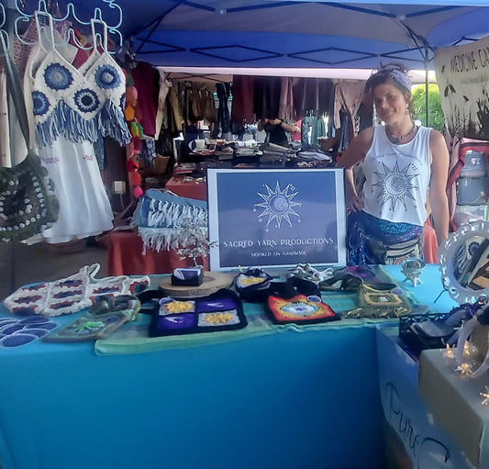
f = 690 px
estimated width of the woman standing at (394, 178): 0.43 metres.
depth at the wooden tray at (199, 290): 2.47 metres.
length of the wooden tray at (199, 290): 0.25 metres.
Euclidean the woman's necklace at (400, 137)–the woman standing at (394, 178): 0.18 metres.
